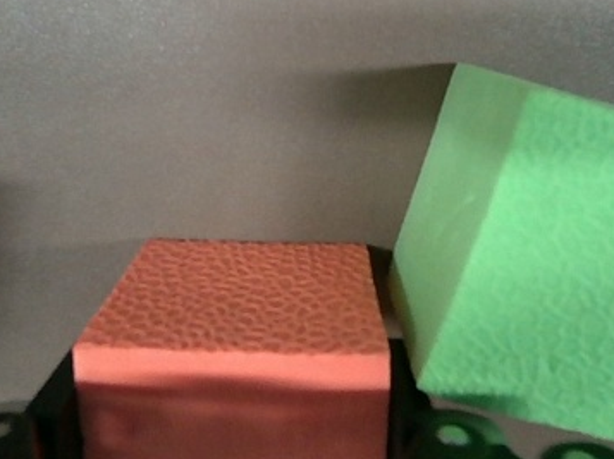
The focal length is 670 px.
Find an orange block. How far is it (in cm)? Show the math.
Position in the image: (234, 360)
Edges: (79, 391), (387, 391)
Span in pixels = 387 - 79 = 308 px
True span ≈ 5.9 cm
Distance = focal length · true span / span in pixels = 670 · 5.9 / 308 = 12.8 cm
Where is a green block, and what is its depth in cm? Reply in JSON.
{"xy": [609, 270], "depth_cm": 11.3}
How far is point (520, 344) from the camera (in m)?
0.117
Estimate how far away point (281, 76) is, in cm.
17.1
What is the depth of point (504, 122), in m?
0.117
